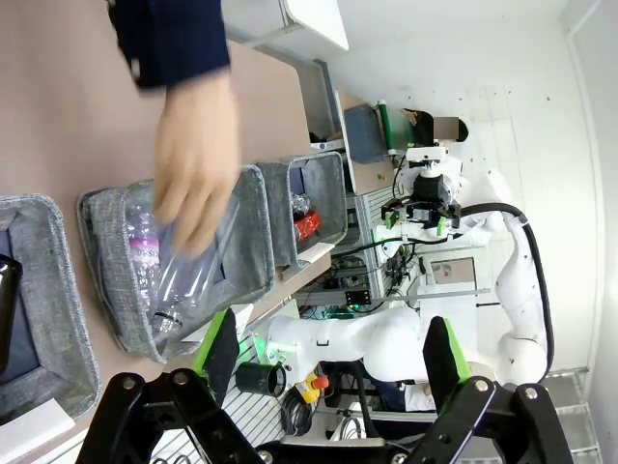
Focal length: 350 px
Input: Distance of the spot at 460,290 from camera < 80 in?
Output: yes
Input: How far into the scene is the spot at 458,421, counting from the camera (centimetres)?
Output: ~7.7 cm
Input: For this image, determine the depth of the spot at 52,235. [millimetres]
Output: ~254 mm
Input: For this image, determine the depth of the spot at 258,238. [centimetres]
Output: ~54.7 cm
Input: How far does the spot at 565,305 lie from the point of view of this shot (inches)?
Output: ~83.5 in
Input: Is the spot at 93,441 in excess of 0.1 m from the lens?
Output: no
